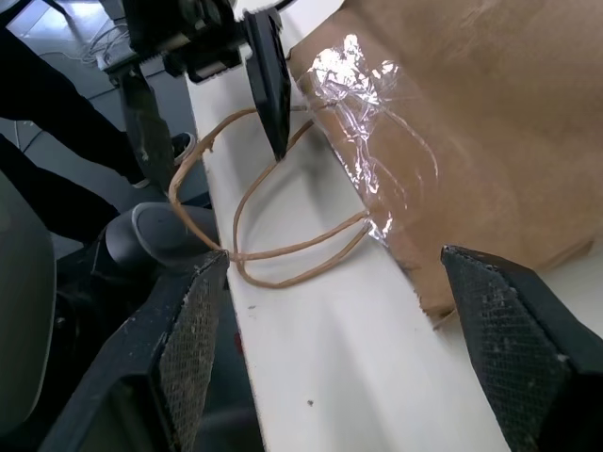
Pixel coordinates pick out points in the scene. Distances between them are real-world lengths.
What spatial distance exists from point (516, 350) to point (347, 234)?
14.3 centimetres

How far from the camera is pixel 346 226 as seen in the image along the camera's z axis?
0.686 ft

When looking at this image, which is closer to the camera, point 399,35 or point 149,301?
point 149,301

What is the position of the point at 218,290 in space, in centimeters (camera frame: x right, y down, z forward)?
(-2.0, 1.6, 9.5)

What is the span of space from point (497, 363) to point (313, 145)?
7.53 inches

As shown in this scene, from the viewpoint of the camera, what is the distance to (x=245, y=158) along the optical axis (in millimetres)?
257

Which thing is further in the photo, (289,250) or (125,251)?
(125,251)

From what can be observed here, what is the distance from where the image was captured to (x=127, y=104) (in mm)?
205

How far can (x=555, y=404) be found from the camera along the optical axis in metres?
0.058

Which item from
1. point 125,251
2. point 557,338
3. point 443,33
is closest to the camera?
point 557,338

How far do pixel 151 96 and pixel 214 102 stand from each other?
7.5 centimetres

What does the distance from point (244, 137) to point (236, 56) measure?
0.188 feet

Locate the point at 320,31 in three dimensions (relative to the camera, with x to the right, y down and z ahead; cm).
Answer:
(1.6, -12.2, 23.2)

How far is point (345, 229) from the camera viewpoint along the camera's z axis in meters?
0.211

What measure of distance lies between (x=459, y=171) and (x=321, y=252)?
8.5cm

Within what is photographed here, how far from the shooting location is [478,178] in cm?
14.7

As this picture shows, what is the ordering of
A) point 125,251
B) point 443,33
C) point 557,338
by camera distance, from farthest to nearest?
point 125,251
point 443,33
point 557,338

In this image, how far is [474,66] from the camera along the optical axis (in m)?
0.163

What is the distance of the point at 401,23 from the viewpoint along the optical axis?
0.641ft

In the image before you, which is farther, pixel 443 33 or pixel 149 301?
pixel 443 33

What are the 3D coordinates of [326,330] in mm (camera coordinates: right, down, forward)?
(16, 52, 187)

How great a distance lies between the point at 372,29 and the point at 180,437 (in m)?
0.217

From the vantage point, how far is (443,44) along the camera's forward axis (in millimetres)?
175
